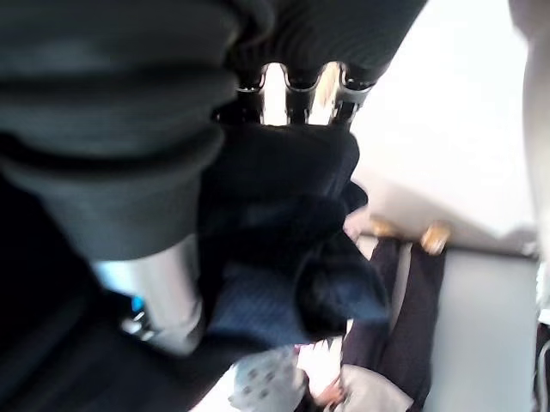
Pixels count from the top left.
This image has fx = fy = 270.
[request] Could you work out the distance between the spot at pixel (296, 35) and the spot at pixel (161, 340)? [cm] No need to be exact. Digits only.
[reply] 10
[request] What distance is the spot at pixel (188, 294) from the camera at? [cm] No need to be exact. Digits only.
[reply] 8
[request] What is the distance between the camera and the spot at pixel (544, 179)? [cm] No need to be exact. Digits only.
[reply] 19
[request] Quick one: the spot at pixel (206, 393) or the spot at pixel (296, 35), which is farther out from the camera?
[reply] spot at pixel (206, 393)
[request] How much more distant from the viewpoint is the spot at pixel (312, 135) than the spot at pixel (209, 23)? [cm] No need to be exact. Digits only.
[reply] 7
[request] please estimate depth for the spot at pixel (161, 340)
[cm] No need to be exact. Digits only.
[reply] 9
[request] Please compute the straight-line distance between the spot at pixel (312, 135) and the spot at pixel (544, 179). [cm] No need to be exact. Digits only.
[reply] 20
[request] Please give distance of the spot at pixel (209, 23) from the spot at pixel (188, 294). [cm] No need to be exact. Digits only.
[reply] 7
